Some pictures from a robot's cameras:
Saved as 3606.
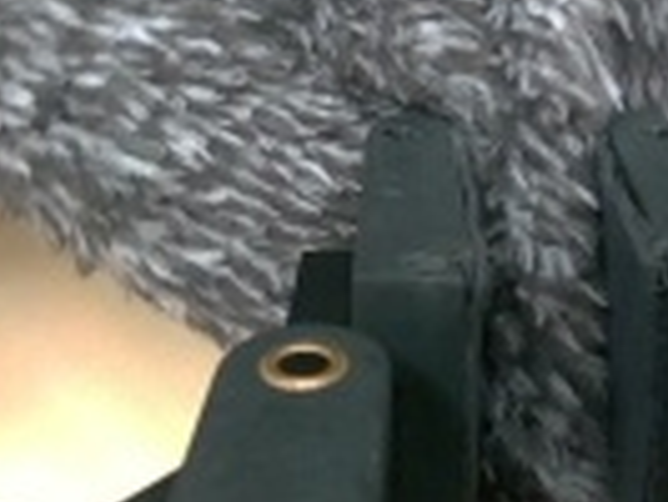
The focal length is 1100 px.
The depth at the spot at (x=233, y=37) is 114 millimeters.
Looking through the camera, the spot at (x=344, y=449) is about 63 millimeters away.
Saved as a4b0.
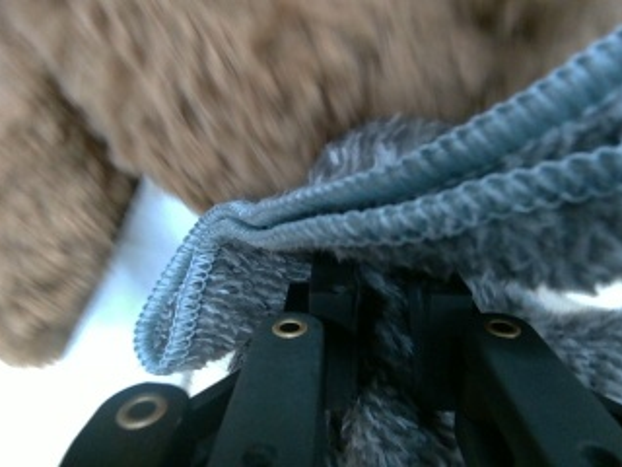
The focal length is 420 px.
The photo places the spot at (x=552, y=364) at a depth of 60 millimeters.
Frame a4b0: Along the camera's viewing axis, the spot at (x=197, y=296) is 101 millimeters out.
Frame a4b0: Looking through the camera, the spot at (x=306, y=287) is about 92 millimeters away.
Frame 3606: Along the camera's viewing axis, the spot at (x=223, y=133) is 109 millimeters out.
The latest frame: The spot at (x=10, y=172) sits 114 millimeters from the camera.
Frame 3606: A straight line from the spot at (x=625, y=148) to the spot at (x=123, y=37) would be 52 millimeters long.
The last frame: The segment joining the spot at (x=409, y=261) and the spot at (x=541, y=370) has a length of 32 millimeters.
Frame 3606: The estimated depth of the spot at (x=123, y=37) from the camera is 112 millimeters.
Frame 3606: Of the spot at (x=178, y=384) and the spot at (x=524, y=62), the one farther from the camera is the spot at (x=178, y=384).
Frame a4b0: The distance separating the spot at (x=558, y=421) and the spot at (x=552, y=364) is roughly 12 millimeters.
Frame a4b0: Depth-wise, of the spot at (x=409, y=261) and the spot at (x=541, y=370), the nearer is the spot at (x=541, y=370).
